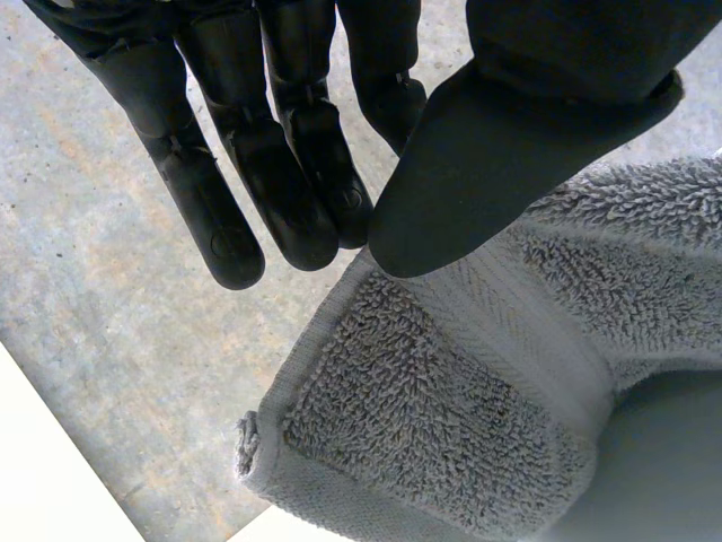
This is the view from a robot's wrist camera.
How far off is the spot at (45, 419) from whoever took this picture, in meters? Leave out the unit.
0.601
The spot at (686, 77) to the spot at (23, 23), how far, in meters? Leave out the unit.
1.098
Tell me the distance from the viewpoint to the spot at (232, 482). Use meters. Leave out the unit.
0.630
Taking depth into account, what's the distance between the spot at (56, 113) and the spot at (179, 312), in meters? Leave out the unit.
0.342
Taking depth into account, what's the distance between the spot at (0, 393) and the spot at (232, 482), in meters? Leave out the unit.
0.335
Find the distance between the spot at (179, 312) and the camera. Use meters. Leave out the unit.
0.641
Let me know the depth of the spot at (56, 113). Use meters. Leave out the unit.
0.641
